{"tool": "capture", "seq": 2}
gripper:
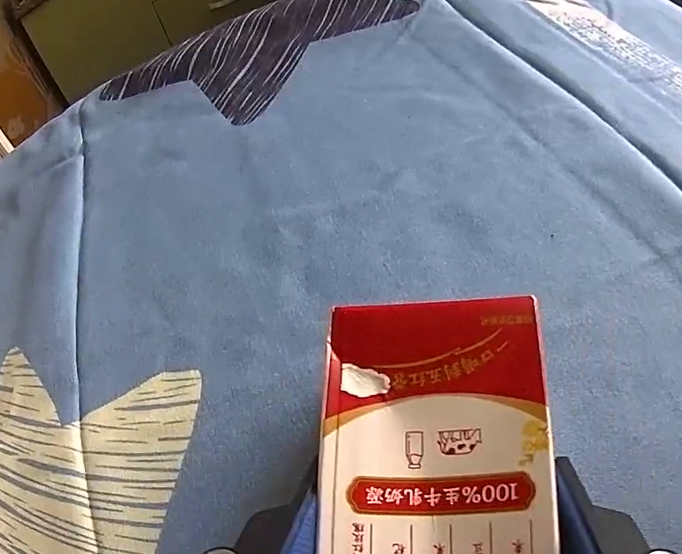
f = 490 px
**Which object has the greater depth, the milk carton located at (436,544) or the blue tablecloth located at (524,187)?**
blue tablecloth

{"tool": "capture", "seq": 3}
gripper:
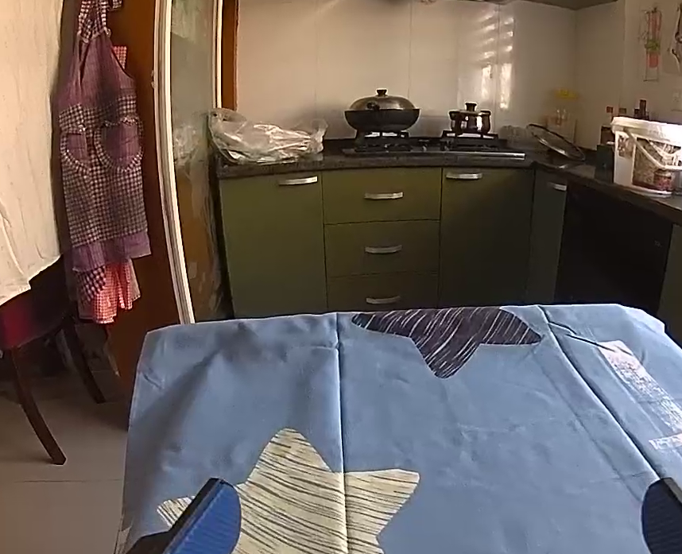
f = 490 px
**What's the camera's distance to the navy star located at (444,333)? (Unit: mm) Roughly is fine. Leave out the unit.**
573

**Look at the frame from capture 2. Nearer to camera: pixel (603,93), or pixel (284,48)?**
pixel (603,93)

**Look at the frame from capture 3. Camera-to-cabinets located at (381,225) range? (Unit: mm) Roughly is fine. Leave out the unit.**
1952

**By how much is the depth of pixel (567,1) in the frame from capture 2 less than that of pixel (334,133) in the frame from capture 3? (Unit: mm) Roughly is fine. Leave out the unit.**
2043

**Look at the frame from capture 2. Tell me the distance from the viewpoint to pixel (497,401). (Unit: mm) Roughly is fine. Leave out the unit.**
99

